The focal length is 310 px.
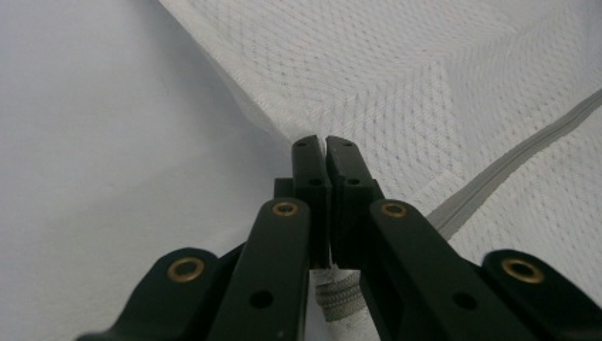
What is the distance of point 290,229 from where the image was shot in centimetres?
7.0

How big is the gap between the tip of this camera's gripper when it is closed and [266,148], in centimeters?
3.8

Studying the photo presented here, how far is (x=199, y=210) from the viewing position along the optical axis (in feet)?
0.414

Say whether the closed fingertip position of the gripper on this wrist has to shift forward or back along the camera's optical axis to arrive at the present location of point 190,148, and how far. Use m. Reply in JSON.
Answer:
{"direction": "forward", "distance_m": 0.027}

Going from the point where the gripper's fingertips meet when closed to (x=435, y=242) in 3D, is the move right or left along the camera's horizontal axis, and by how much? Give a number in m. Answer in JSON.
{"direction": "right", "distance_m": 0.024}

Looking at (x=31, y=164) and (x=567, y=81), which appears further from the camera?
(x=567, y=81)

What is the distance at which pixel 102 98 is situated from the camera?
0.432 feet

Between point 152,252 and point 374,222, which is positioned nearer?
point 374,222

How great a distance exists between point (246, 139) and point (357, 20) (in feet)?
0.371

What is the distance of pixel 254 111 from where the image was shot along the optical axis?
13.8 cm

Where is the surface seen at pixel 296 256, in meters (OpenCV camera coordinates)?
(-0.001, 0.017, 0.062)

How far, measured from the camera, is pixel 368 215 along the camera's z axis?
77 millimetres

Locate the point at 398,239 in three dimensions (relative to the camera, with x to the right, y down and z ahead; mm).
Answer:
(21, 15, 67)

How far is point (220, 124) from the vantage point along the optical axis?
0.465 feet

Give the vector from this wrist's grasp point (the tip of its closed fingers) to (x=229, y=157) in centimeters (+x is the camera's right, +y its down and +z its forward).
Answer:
(-3.7, -0.1, 3.0)

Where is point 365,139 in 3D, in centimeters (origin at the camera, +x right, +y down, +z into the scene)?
(3.2, -1.5, 15.3)

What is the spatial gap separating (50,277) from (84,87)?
0.254ft

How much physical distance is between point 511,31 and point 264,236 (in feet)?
0.864

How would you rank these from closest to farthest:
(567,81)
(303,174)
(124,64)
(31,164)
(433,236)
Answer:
(433,236) → (303,174) → (31,164) → (124,64) → (567,81)

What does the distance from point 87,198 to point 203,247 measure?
4.8 cm

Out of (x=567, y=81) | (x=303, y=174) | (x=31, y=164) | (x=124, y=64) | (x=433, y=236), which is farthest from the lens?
(x=567, y=81)

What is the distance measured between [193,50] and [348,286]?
0.128m

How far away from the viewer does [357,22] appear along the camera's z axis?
0.193 metres

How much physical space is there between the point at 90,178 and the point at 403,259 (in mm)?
119

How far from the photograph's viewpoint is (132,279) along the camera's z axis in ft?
0.366

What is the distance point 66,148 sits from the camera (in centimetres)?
12.1
